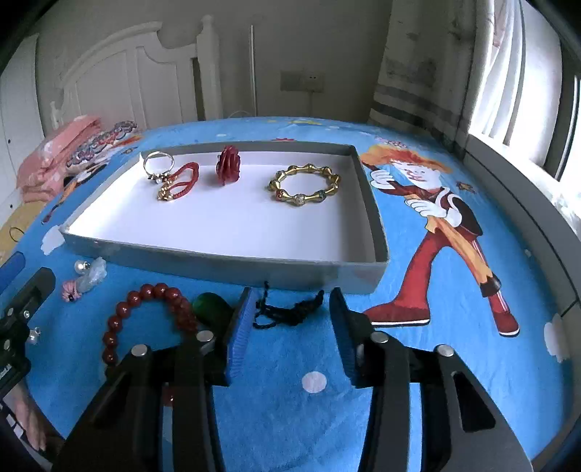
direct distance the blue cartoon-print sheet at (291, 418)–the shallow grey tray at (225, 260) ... 9 cm
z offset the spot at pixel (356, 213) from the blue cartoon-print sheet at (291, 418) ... 10 cm
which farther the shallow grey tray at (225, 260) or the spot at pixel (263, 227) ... the spot at pixel (263, 227)
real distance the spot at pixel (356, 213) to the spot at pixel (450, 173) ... 24 cm
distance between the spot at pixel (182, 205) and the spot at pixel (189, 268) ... 10 cm
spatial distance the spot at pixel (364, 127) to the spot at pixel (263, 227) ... 37 cm
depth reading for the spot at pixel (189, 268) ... 13 cm
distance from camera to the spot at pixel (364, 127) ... 41 cm
